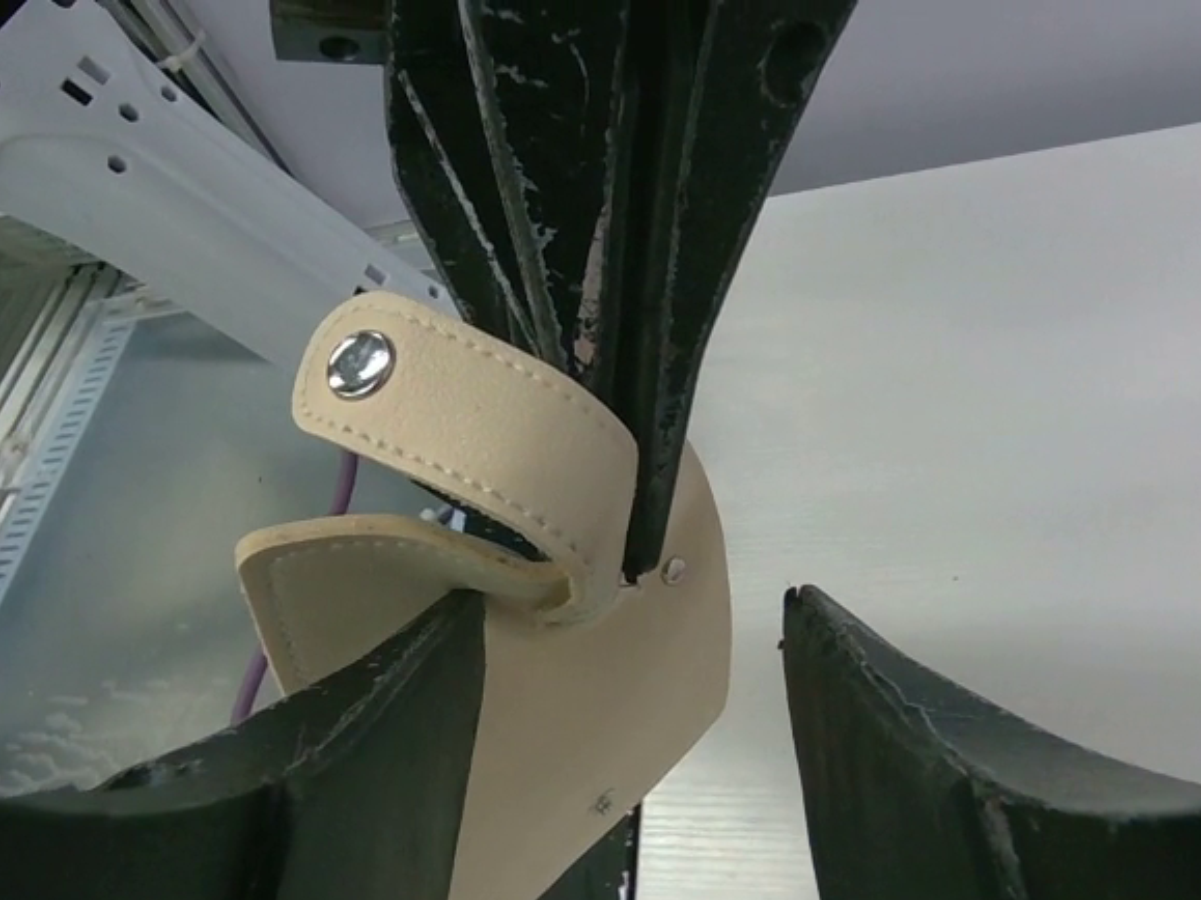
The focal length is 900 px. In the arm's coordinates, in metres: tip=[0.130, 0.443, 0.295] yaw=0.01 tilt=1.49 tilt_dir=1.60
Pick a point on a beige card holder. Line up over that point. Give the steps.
Beige card holder: pixel (480, 424)
Spot straight below the gripper: (629, 601)
Gap right in the picture ≈ -0.005 m
Gap up in the picture ≈ -0.002 m
Picture right, in the arm's axes = (cos(yaw), sin(yaw)) = (cos(0.01), sin(0.01)) = (1.000, 0.010)
Picture up, in the arm's axes = (-sin(yaw), cos(yaw)) = (-0.010, 1.000)
Move = gap right * picture right + gap up * picture up = -0.005 * (1.000, 0.010) + (-0.002) * (-0.010, 1.000) = (-0.005, -0.002) m
New position = tip + move = (0.130, 0.443) + (-0.005, -0.002) = (0.125, 0.441) m
Length of the move = sqrt((-0.005)^2 + (-0.002)^2) = 0.005 m
Lined up before the move (within 0.02 m)? 0.005 < 0.02, so yes
